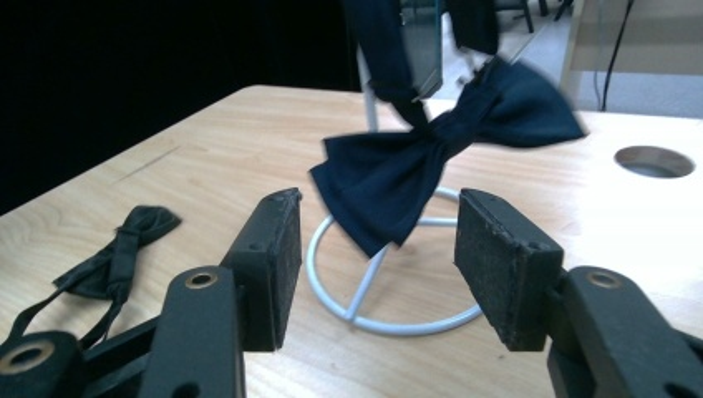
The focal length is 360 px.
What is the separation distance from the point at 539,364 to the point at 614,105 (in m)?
1.968

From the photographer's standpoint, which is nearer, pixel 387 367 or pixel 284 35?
pixel 387 367

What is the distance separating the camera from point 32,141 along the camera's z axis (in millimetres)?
846

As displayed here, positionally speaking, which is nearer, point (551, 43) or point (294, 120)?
point (294, 120)

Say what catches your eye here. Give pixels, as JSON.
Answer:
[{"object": "dark bow tie", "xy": [431, 156]}]

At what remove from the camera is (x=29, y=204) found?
39.5 cm

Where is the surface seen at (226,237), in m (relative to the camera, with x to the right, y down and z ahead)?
(-0.100, 0.032, 0.290)

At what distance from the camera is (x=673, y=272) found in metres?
0.202

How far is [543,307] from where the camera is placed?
73mm

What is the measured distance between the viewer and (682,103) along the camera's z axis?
1.596 metres

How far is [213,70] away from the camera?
1237 mm

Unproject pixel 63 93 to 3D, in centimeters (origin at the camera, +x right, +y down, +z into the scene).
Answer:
(-71.0, -26.0, 88.5)

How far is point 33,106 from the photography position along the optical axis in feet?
2.756

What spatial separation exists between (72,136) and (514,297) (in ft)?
3.745

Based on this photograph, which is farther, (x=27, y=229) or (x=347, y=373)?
(x=27, y=229)

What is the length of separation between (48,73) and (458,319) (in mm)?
1081

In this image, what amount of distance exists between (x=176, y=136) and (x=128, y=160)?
0.066m

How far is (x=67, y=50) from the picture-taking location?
2.876ft
